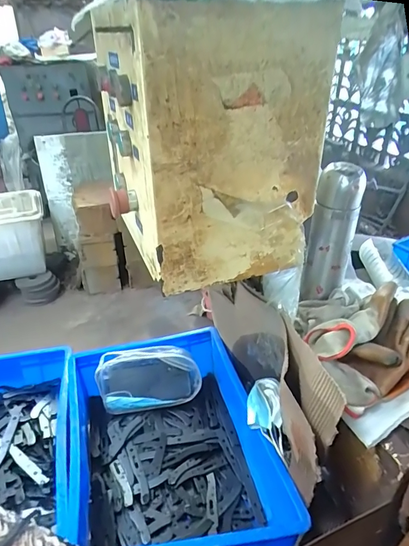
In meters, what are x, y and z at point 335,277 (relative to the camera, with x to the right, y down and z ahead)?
(0.204, 0.007, 0.603)

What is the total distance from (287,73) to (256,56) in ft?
0.12

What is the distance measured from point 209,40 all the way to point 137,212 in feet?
0.78

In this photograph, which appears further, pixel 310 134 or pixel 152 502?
pixel 152 502

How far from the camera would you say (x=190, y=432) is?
29.33 inches

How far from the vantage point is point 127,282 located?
2417 mm

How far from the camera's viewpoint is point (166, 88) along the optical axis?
1.200ft

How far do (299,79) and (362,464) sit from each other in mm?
473

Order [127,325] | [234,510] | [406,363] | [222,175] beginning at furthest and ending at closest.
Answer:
[127,325]
[234,510]
[406,363]
[222,175]

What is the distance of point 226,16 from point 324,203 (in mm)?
297

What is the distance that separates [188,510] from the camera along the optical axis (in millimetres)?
627

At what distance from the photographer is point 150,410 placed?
0.78 metres

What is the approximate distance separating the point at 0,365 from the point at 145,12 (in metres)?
0.70

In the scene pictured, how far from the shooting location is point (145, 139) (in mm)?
395

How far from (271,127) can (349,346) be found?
28.2cm

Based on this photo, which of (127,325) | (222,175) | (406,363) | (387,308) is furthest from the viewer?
(127,325)

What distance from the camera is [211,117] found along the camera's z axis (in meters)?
0.39

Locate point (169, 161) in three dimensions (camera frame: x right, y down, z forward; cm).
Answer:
(-3.5, -11.2, 39.1)

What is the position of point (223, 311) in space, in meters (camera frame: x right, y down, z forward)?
(0.035, 0.071, 0.719)

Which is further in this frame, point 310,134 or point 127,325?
point 127,325

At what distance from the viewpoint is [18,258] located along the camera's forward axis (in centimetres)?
219.7

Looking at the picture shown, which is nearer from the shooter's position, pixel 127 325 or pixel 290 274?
pixel 290 274

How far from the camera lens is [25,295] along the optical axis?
224.1 centimetres
